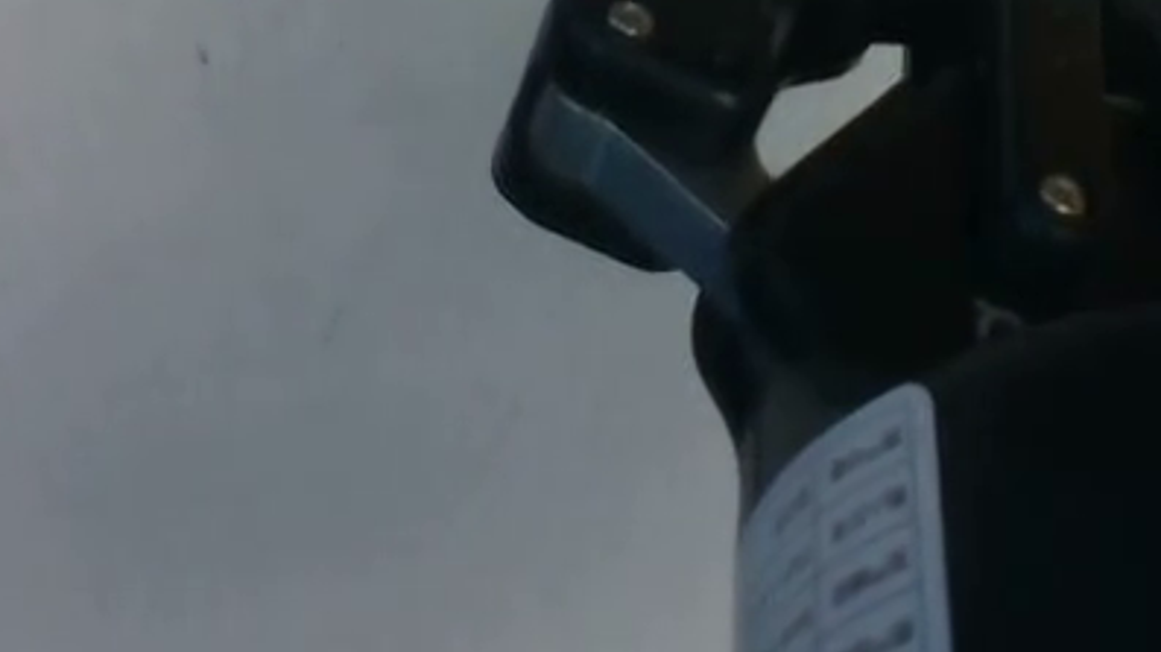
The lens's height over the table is 389 mm.
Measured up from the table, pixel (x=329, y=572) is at 0 mm.
